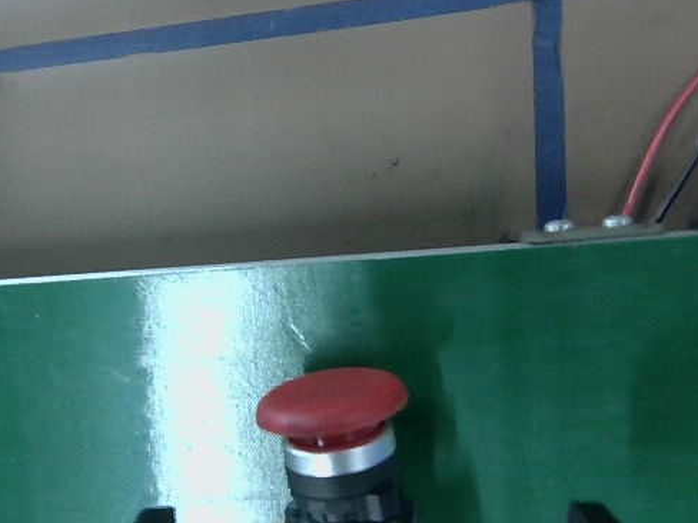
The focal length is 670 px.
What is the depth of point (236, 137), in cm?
26.4
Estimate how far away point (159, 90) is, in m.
0.27
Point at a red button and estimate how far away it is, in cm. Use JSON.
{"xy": [342, 405], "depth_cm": 16.7}
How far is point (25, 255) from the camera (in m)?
0.29
